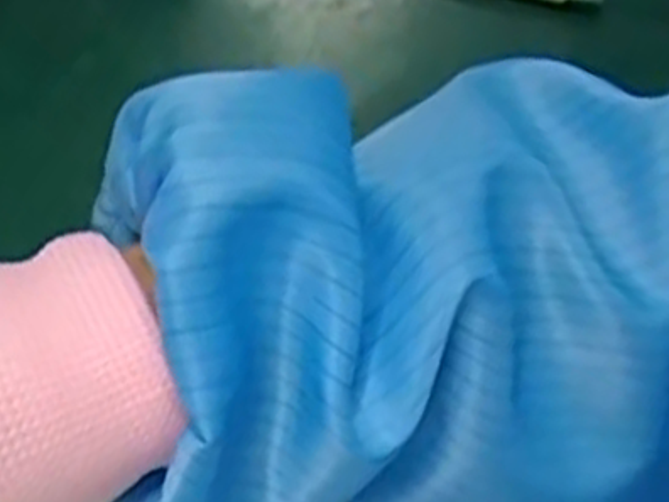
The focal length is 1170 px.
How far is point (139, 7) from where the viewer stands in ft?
1.43

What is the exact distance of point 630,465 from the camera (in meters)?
0.28

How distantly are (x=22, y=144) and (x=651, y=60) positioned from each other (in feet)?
0.75

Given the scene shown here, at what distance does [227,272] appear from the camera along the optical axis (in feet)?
0.73

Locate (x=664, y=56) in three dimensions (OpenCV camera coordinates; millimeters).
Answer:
(122, -71, 434)

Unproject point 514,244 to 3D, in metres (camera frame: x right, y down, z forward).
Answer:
(0.041, -0.001, 0.264)

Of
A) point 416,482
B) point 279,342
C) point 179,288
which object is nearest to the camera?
point 179,288

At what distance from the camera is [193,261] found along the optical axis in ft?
0.71

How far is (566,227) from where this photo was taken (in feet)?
0.88

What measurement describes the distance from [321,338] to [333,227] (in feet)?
0.07

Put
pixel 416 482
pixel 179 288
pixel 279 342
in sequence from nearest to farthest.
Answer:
pixel 179 288 < pixel 279 342 < pixel 416 482

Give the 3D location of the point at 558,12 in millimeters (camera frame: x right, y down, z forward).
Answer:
(84, -89, 442)

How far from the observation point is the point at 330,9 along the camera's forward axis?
0.45m

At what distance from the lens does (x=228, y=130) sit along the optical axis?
231 mm

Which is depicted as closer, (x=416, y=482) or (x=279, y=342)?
(x=279, y=342)

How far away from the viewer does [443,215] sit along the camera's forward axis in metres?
0.25

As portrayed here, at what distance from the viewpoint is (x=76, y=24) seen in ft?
1.41

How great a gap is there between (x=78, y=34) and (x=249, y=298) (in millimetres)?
229

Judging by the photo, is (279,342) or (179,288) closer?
(179,288)

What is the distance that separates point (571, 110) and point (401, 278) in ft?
0.25

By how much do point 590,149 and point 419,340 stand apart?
7.4 centimetres

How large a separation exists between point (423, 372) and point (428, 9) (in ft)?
0.77
